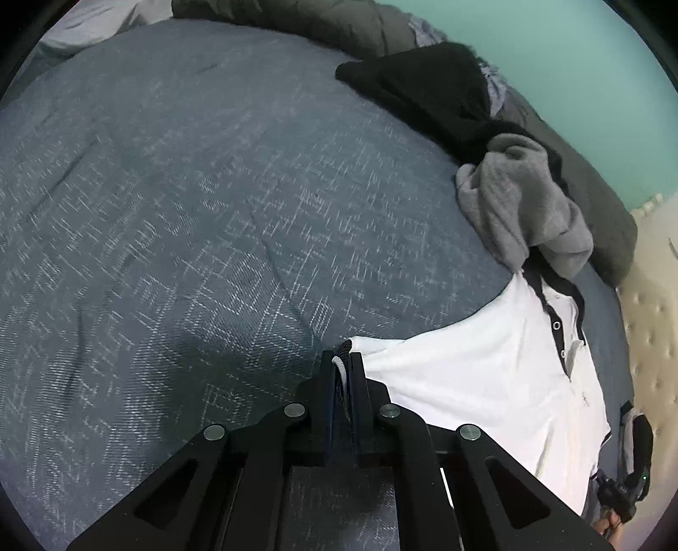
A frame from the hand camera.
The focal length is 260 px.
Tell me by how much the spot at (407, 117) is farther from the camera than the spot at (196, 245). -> Roughly 22.1 cm farther from the camera.
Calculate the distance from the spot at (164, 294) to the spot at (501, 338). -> About 27.1 cm.
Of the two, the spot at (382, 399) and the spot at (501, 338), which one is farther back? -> It would be the spot at (501, 338).
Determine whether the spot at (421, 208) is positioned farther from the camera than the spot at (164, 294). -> Yes
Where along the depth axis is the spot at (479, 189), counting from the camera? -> It's 27.5 cm away.
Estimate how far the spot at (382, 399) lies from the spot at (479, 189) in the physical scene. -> About 29.1 cm.
